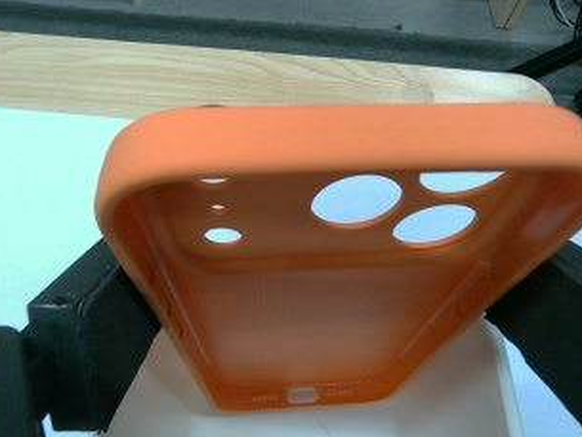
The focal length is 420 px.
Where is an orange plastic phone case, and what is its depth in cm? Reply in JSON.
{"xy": [243, 247], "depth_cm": 7.5}
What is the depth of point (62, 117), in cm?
25.9
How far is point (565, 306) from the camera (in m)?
0.072
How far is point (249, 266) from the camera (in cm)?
7.9
